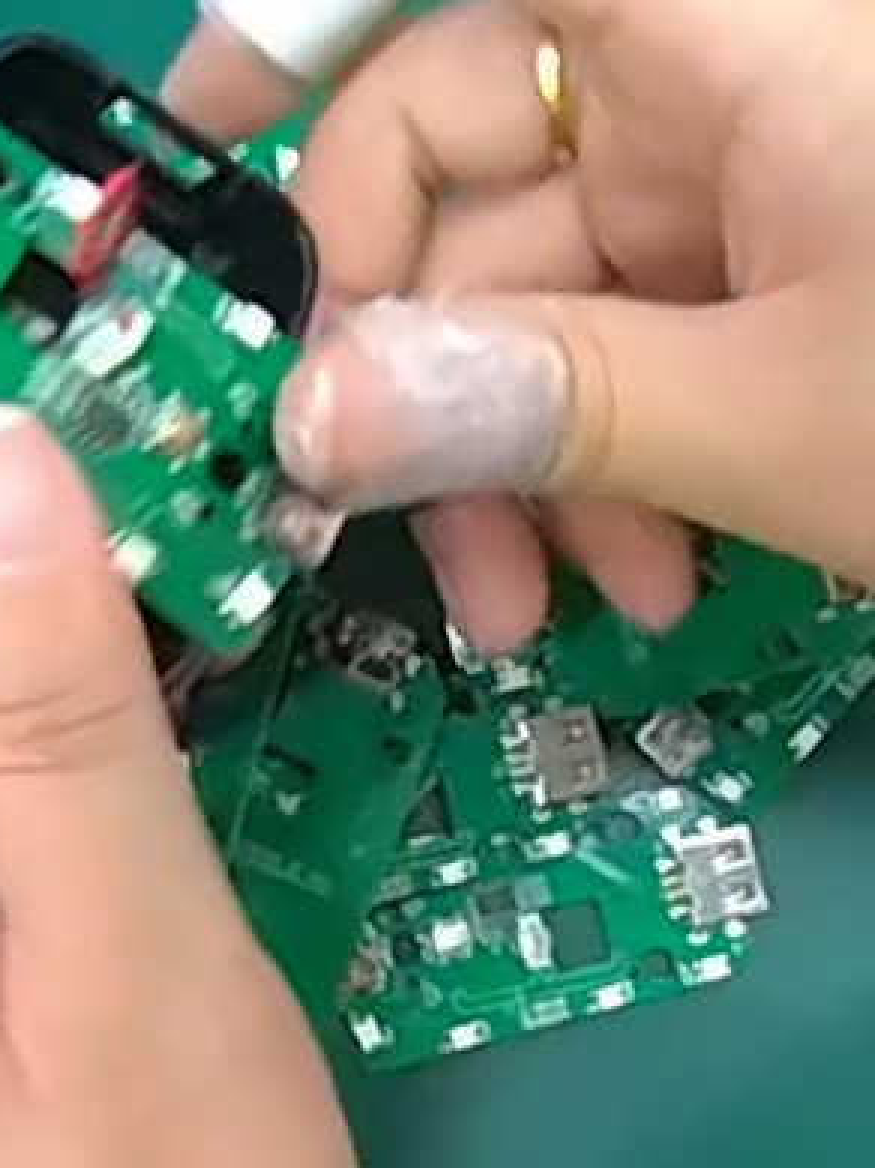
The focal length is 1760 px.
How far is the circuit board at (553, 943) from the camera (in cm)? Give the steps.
Edges: (342, 983), (760, 865)
True span ≈ 6.3 cm
Span in pixels = √((760 - 342)² + (983 - 865)²) = 434 px
Distance from the camera = focal length × true span / span in pixels = 1760 × 6.3 / 434 = 25.5 cm
